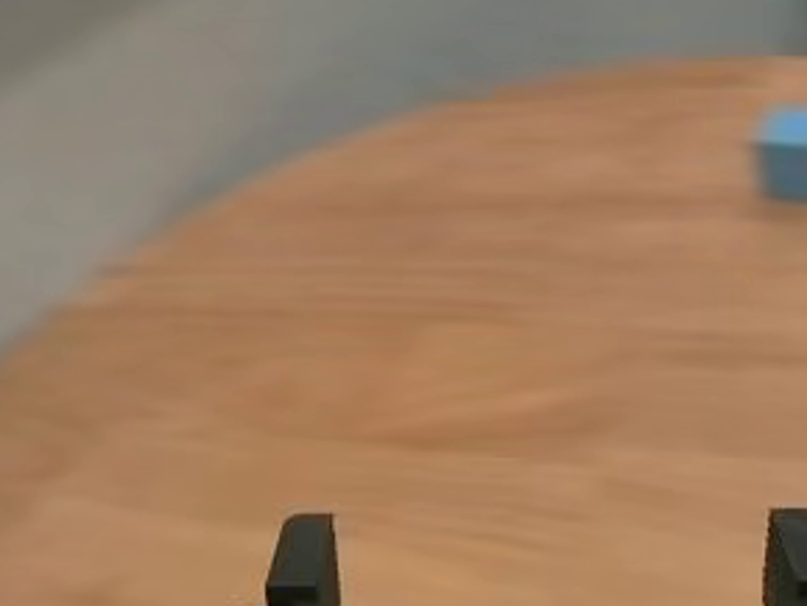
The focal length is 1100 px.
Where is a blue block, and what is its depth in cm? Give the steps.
Location: (802, 143)
Edge pixels: (802, 107), (802, 199)
Size in pixels = 199 - 107 = 92 px
Physical size ≈ 4.1 cm
Distance = focal length · physical size / size in pixels = 1100 · 4.1 / 92 = 49.0 cm
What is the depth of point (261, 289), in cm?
55.9
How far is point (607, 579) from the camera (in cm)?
35.2
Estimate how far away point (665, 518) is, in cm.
36.6
